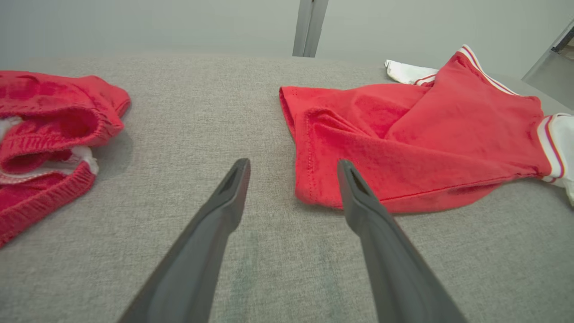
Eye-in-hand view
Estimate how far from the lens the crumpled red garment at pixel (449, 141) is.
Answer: 202 mm
